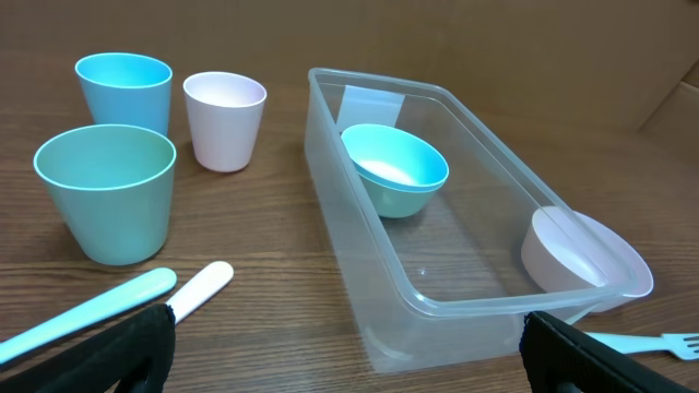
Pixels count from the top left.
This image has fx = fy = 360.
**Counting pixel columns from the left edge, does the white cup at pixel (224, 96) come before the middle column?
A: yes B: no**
A

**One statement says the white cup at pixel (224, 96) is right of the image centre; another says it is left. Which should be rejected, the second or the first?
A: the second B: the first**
B

